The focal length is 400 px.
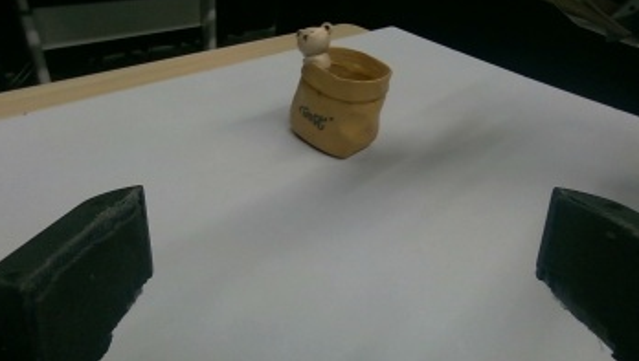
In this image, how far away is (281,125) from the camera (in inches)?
15.63

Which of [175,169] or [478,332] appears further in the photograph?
[175,169]

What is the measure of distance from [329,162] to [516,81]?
0.384 m

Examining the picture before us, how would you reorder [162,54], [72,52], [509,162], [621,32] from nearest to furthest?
[621,32] < [509,162] < [72,52] < [162,54]

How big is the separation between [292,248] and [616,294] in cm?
21.4

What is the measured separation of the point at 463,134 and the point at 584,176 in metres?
0.123

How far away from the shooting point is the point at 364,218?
1.008 ft

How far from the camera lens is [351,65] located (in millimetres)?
375

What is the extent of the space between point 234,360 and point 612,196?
373mm

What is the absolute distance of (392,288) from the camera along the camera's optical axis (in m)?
0.259

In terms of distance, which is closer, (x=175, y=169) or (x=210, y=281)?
(x=210, y=281)

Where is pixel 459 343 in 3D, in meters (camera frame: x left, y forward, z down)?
(-0.081, 0.234, 0.095)

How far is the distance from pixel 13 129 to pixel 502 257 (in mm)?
413

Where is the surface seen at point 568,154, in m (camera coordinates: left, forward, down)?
(-0.269, 0.435, -0.028)

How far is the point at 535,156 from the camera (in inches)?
16.54

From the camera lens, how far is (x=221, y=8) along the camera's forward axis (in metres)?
2.169

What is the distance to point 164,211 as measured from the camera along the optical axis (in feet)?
0.927

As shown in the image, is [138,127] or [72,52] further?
[72,52]

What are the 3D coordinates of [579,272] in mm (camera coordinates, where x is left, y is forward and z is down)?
(-51, 80, 18)

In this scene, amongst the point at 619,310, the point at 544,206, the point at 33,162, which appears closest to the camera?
the point at 619,310

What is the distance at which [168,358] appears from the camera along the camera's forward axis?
20.2 centimetres

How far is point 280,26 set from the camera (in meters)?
1.684

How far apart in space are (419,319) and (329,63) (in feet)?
0.707
